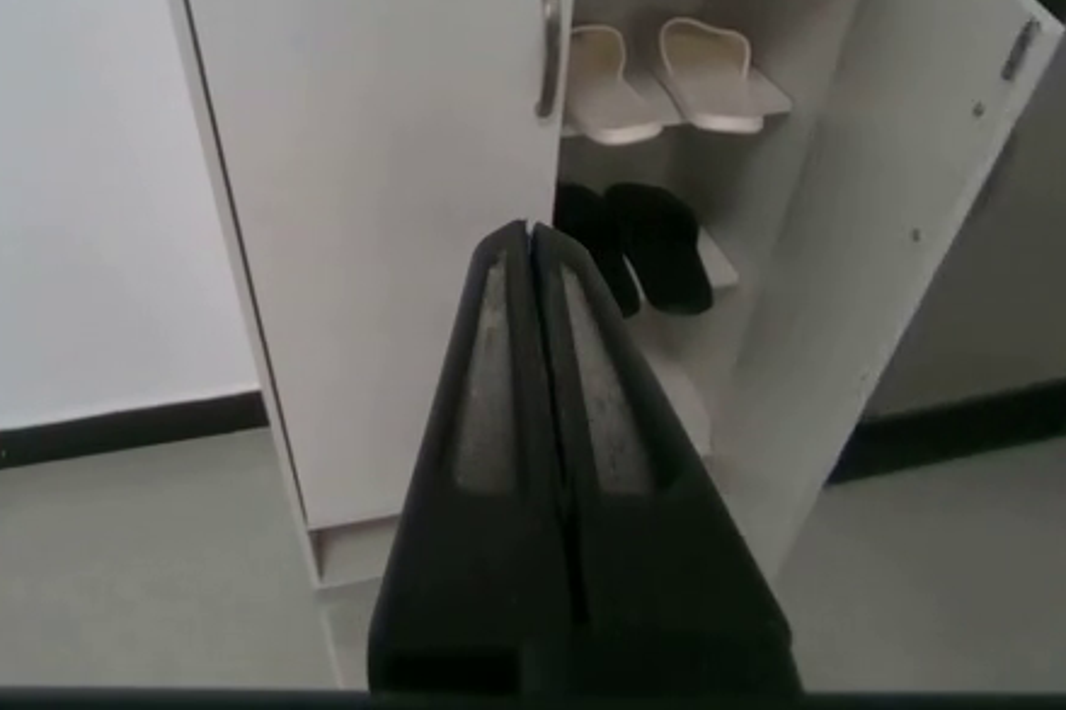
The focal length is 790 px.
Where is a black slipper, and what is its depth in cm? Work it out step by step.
Position in the image: (657, 226)
Opposite edges: (629, 259), (695, 235)
Size in pixels = sqrt((695 - 629)**2 + (259 - 235)**2) = 70 px
True size ~ 9.1 cm
Depth = focal length * true size / size in pixels = 790 * 9.1 / 70 = 102.7 cm
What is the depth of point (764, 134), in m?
0.856
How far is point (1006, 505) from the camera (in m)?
1.185
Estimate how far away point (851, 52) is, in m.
0.696
